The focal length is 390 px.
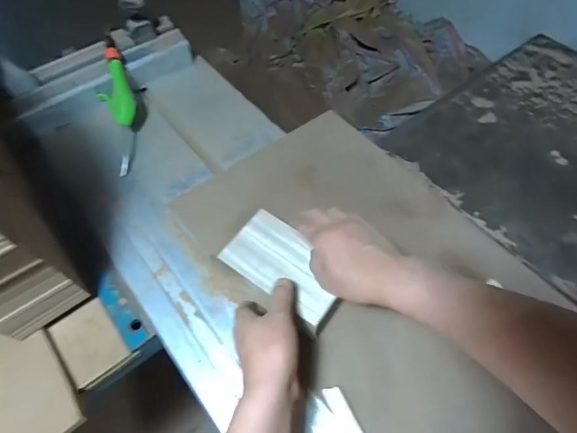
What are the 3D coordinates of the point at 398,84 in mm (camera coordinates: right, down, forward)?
(532, -643, 1901)

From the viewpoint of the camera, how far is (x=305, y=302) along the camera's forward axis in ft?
1.63

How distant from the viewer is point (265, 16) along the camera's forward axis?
2.15 meters

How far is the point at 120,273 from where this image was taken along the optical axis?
0.59 meters

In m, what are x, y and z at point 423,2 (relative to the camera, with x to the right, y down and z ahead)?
(0.682, -1.082, 1.976)

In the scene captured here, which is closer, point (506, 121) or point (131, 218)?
point (131, 218)

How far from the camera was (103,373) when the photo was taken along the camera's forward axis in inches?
20.18

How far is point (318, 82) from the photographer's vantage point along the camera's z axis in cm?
209.9

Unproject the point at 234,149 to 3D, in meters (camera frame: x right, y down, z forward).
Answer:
(-0.101, -0.125, 0.730)

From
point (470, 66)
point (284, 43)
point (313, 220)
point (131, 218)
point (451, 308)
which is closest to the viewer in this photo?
point (451, 308)

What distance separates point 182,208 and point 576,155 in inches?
27.93

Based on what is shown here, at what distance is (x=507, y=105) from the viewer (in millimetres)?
781

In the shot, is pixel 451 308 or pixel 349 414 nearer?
pixel 451 308

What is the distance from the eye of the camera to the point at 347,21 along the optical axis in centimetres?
191.9

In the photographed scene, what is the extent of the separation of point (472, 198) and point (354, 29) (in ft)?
5.36

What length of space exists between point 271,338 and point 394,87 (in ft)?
5.80

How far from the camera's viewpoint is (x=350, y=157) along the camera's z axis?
0.70m

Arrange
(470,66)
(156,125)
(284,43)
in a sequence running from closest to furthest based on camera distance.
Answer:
(156,125), (470,66), (284,43)

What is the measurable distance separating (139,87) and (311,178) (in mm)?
407

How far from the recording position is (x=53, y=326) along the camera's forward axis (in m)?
0.54

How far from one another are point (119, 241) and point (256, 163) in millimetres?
266

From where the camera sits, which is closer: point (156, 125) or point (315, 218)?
point (315, 218)

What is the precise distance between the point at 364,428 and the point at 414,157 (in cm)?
46.0
